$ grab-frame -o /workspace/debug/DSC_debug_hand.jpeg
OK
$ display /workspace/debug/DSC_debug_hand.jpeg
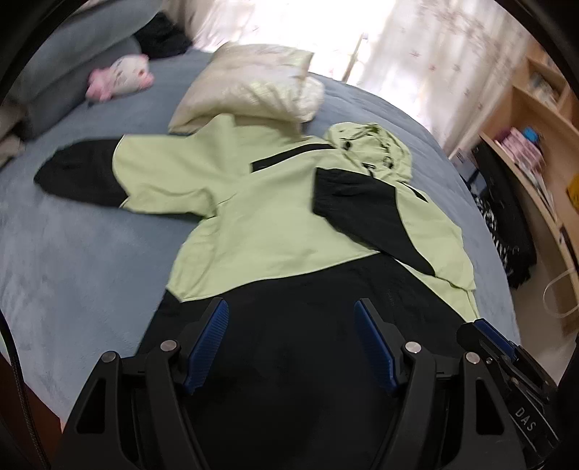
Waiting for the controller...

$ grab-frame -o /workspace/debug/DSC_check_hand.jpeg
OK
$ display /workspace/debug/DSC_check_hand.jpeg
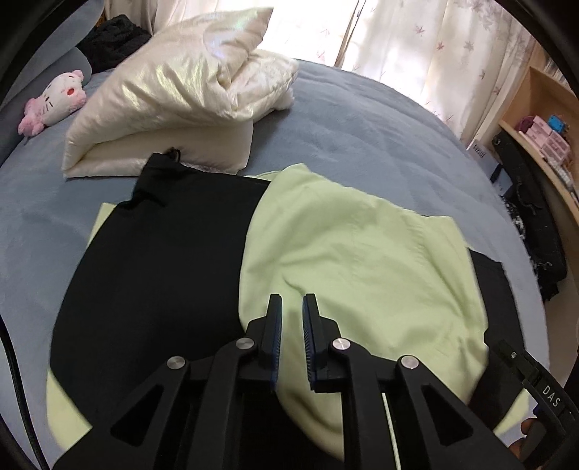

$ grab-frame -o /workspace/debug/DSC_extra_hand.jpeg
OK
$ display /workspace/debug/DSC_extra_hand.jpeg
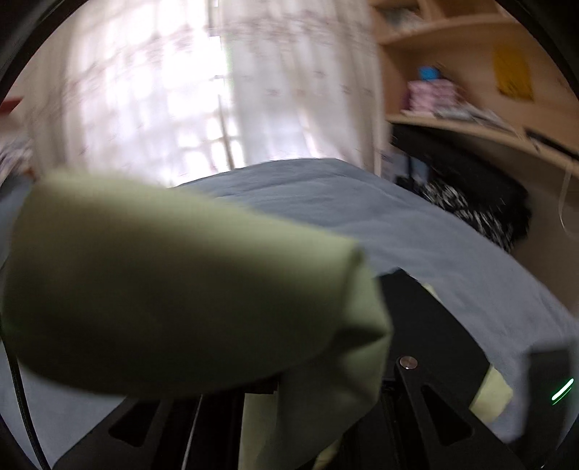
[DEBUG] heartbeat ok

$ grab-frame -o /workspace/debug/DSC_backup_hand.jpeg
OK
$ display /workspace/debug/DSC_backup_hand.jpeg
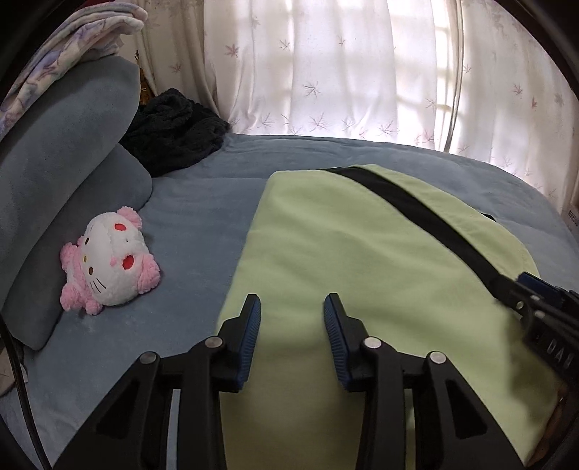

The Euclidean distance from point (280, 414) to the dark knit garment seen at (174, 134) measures 89.2 cm.
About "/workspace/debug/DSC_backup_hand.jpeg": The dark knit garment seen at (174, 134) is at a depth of 68.4 cm.
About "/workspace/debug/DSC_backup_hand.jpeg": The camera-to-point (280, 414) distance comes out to 7.0 cm.
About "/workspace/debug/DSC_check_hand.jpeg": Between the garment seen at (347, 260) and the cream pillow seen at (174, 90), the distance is 19.4 cm.
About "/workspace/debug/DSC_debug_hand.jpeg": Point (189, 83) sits 51.8 cm from the camera.
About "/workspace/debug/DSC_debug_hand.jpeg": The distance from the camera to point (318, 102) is 40.4 cm.
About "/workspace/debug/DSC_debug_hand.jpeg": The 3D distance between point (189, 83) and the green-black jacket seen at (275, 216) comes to 59.9 cm.
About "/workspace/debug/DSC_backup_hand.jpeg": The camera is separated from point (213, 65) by 66.8 cm.
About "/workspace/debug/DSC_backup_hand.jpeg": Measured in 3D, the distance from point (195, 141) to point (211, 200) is 41.9 cm.
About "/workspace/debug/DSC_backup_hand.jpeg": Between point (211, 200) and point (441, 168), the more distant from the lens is point (441, 168).
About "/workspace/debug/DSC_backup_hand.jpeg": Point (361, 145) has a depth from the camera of 66.8 cm.
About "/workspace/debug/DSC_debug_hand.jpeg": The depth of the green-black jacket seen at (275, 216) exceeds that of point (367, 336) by 21.3 cm.
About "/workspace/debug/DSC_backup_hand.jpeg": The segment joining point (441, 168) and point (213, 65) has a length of 95.0 cm.
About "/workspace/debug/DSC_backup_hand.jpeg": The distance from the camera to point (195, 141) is 70.0 cm.
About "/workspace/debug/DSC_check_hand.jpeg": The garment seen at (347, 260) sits 15.8 cm from the camera.
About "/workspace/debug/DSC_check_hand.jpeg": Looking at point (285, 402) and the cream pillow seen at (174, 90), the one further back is the cream pillow seen at (174, 90).
